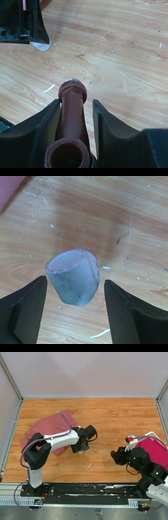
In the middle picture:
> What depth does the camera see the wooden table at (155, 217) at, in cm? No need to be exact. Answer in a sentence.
The range from the camera to the wooden table at (155, 217) is 14 cm.
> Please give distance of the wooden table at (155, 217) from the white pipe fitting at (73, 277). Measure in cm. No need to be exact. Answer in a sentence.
The distance of the wooden table at (155, 217) from the white pipe fitting at (73, 277) is about 9 cm.
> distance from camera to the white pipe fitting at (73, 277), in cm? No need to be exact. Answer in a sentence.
Measured from the camera, the white pipe fitting at (73, 277) is 11 cm away.
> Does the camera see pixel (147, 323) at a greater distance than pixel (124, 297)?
no
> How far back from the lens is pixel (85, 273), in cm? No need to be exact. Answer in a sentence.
From the look of it, pixel (85, 273) is 12 cm from the camera.
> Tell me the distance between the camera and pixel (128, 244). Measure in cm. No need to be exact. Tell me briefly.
The camera sees pixel (128, 244) at a depth of 16 cm.
